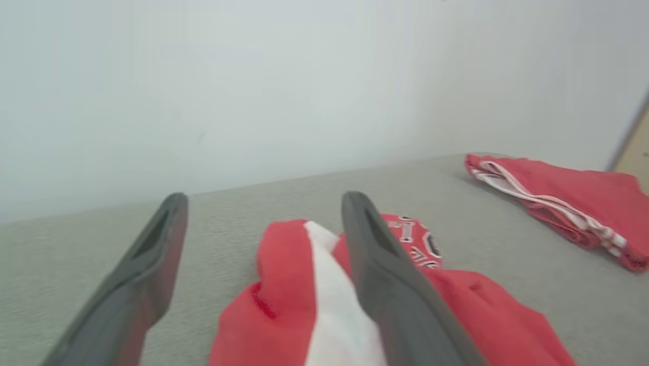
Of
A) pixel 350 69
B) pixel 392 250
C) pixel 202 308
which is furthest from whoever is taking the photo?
pixel 350 69

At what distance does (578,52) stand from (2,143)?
3.192 ft

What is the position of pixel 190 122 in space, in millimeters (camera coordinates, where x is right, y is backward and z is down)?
(-170, -469, -77)

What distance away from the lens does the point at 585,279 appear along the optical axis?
37.4 centimetres

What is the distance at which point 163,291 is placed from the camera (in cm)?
8.0

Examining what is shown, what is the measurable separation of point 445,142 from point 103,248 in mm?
613

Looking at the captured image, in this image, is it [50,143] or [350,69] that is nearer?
[50,143]

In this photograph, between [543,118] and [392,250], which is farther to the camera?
[543,118]

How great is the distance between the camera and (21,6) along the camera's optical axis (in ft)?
1.08

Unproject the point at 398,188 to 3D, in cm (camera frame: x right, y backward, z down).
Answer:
(8.5, -47.2, 0.7)

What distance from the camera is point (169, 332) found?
0.21 metres

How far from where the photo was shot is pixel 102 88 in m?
0.40

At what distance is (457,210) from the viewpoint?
44.5cm

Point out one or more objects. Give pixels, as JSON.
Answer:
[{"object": "white band", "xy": [341, 359]}]

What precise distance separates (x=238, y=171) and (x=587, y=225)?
406mm

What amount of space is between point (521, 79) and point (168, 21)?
635mm

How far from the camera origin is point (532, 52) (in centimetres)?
74.2

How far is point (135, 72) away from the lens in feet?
1.34
